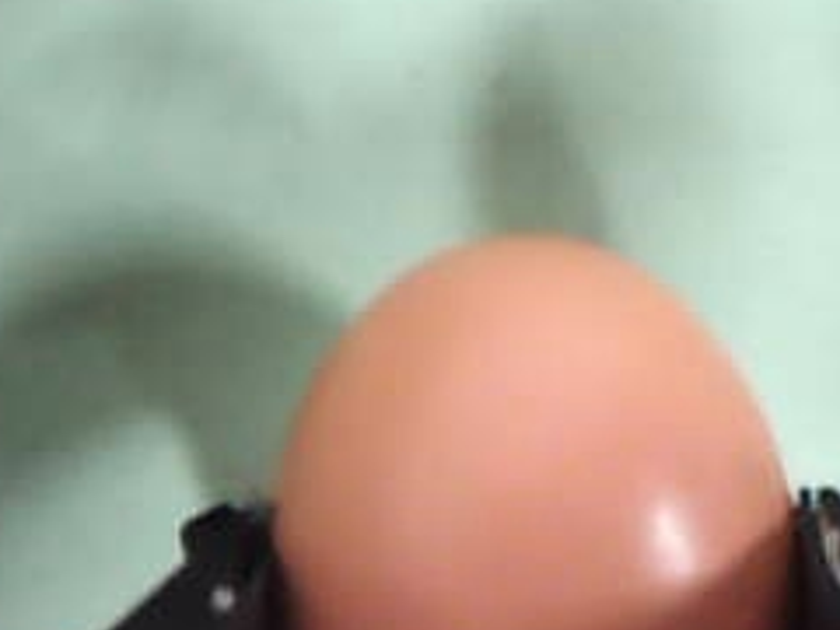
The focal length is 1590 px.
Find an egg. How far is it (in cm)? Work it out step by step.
Pixel: (533, 512)
Opposite edges: (285, 603), (792, 603)
Span in pixels = 792 - 285 = 507 px
Actual span ~ 3.7 cm
Depth = focal length * actual span / span in pixels = 1590 * 3.7 / 507 = 11.6 cm
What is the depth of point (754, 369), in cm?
16.0
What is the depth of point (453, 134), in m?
0.15
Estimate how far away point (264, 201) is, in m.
0.15
